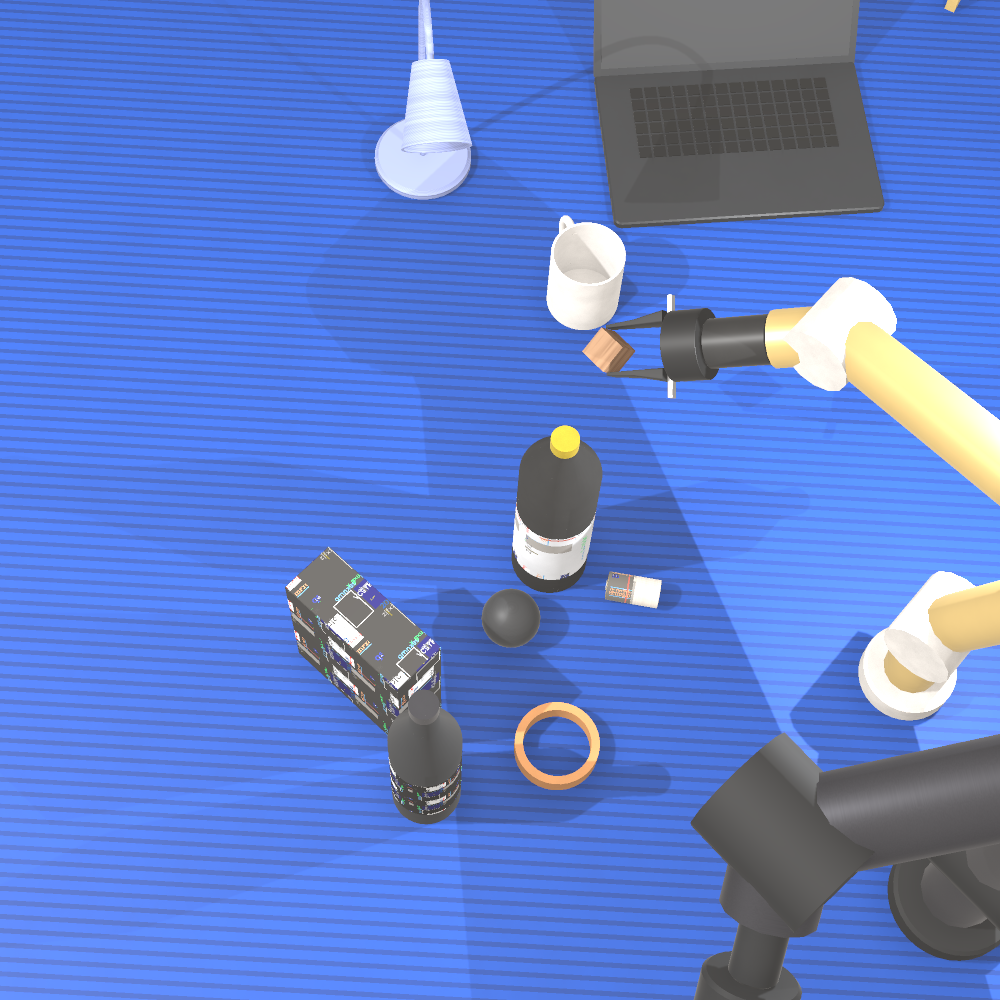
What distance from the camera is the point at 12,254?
7.375 feet

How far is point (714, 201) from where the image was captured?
2.30 m

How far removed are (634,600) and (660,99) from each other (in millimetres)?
717

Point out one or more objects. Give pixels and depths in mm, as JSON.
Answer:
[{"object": "ball", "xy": [511, 618], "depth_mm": 1993}, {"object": "mug", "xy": [585, 264], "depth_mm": 2249}]

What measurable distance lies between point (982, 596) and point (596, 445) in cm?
55.5

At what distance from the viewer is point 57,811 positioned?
195.2cm

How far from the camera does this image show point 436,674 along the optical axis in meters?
1.89

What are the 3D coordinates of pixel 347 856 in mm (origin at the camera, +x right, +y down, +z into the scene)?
(-166, 387, 1941)

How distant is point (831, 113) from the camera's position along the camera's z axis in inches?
92.92

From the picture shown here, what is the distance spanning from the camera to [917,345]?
2.23m

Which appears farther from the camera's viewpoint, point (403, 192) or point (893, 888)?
point (403, 192)

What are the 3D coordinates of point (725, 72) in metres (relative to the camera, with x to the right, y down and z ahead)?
(0.301, -0.570, 2.385)

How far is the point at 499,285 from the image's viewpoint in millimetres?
2250

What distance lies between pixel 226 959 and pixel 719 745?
1.925 ft

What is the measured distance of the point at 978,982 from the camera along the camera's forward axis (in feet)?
6.25

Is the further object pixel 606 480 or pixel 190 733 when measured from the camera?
pixel 606 480

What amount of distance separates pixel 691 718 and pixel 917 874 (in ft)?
0.97
